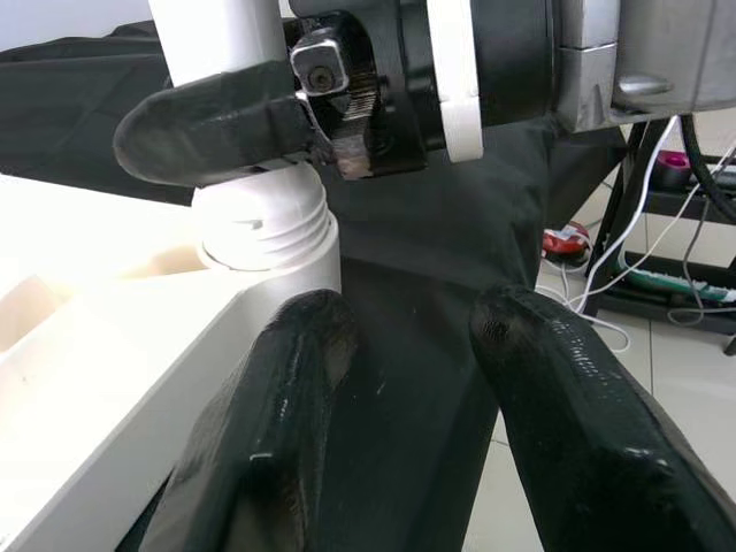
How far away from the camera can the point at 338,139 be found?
0.119 meters

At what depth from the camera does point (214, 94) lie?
4.58 inches

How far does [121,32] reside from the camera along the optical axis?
615 millimetres

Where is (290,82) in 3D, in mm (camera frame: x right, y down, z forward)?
(-20, -46, 112)

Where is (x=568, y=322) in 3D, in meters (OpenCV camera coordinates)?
(0.031, 0.008, 0.074)

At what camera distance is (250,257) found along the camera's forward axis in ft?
0.502

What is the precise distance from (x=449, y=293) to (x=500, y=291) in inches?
4.76

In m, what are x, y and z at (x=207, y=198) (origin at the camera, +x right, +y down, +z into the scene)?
(-0.051, -0.023, 0.145)

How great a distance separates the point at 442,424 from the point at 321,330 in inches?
4.17

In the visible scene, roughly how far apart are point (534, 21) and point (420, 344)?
0.125 m

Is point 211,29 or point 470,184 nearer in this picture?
point 211,29

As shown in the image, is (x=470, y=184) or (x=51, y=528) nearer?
(x=51, y=528)

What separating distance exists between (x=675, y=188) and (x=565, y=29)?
80.9 centimetres

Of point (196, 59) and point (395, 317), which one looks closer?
point (196, 59)

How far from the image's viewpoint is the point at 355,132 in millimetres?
118

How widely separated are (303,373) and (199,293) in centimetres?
10.2

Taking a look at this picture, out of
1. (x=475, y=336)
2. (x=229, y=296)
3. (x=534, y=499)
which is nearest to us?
(x=534, y=499)

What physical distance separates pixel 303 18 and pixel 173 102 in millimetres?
39

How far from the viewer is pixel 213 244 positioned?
0.157 m

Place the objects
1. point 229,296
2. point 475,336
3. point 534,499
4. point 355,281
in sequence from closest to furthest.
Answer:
point 534,499 → point 475,336 → point 229,296 → point 355,281

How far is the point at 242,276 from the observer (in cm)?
16.0

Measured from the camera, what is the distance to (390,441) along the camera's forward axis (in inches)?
6.44

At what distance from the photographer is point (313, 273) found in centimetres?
16.3
